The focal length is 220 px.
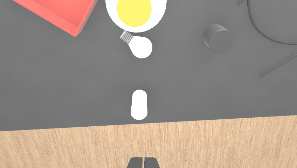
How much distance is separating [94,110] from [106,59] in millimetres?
111

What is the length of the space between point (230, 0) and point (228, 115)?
22.0cm

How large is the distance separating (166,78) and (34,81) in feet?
0.791

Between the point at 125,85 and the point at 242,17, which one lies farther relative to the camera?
the point at 125,85

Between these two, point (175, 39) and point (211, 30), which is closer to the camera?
point (211, 30)

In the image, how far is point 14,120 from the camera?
0.447 metres

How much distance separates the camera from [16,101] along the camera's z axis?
16.84 inches

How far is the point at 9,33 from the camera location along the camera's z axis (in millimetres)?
370

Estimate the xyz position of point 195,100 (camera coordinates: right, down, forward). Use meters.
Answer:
(0.091, 0.031, 0.434)

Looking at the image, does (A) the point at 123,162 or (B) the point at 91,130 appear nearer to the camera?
(B) the point at 91,130

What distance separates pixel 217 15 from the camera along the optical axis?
0.364 m

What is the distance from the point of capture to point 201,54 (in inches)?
15.46

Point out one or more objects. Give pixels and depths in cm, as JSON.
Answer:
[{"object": "cylinder", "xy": [139, 105], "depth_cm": 37.2}, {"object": "bulb", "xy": [137, 44], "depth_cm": 35.1}]

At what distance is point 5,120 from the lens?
0.446 m

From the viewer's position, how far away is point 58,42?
378 mm

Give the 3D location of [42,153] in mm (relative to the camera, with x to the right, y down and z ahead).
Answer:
(-784, 510, 1657)

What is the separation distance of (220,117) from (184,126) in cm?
114.9

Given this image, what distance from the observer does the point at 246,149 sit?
167.9cm
